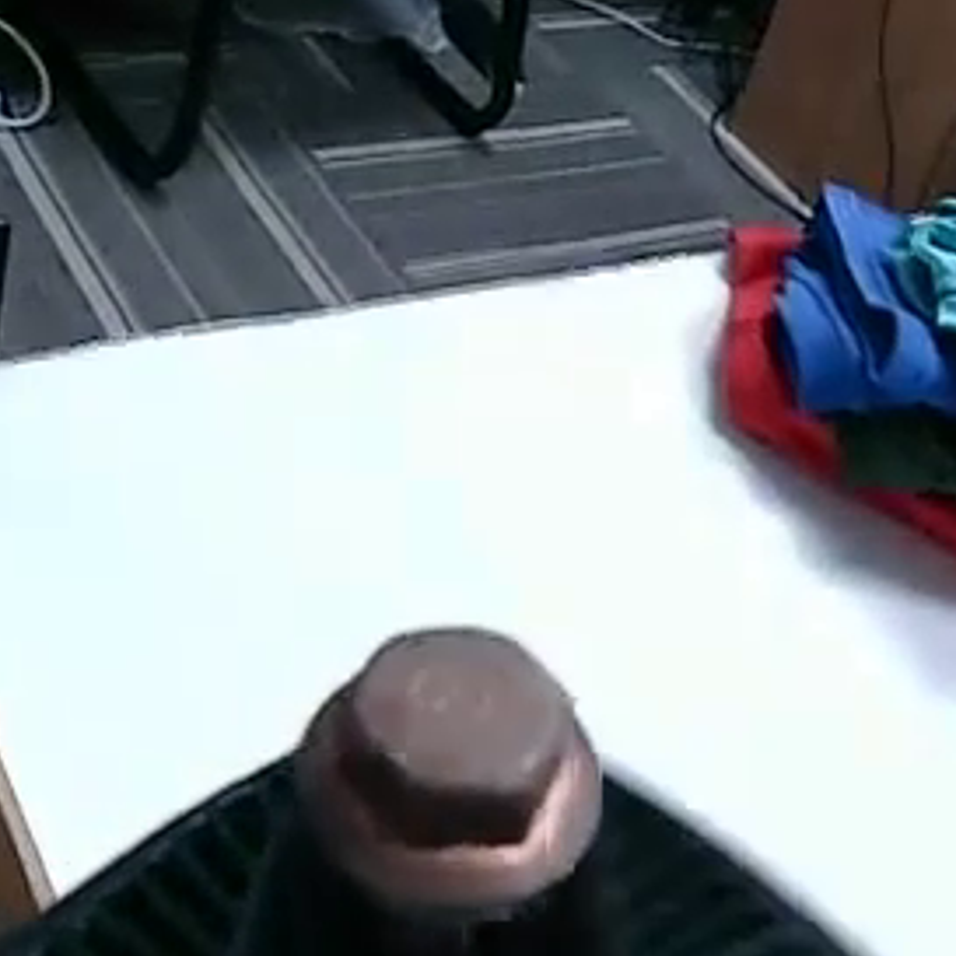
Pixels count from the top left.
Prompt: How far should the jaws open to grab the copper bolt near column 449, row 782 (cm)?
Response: 2.0

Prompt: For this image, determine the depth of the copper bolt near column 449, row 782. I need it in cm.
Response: 10.7

